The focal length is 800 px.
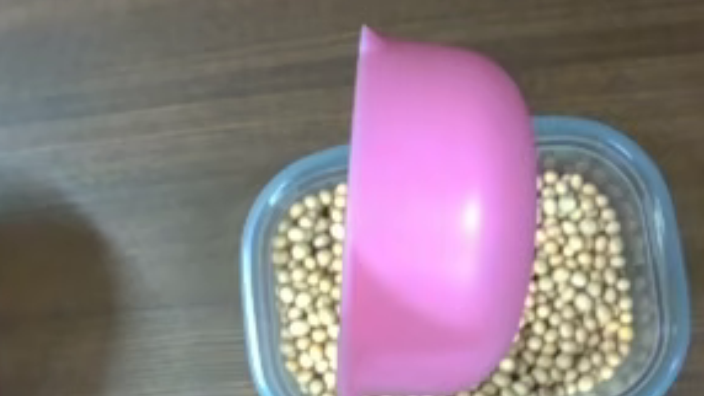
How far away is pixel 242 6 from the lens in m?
0.405

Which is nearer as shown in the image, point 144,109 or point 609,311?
point 609,311

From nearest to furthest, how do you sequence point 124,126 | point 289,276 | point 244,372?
point 289,276 → point 244,372 → point 124,126

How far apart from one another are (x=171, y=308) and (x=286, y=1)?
0.525 ft

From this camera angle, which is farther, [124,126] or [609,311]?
[124,126]

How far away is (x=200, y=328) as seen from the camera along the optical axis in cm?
37.5

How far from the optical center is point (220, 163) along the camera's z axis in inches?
15.34

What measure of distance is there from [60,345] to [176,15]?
0.173m

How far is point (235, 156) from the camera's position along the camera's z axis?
1.278 feet

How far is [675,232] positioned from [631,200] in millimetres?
22

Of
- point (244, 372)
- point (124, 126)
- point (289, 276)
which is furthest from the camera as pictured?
point (124, 126)

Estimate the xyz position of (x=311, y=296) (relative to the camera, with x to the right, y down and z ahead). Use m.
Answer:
(-0.015, 0.038, 0.304)

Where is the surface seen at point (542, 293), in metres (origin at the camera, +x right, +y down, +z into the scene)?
(0.076, 0.039, 0.317)

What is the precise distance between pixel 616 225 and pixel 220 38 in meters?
0.211

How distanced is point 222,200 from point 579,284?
0.562 ft

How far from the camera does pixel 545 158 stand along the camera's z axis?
31.0cm

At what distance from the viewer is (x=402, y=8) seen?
1.282 feet

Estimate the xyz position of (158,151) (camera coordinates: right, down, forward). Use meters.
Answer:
(-0.095, -0.022, 0.396)

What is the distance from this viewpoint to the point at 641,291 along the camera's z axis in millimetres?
303

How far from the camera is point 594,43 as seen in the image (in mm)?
372

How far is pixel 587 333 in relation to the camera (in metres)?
0.310

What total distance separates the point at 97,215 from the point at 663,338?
0.266m
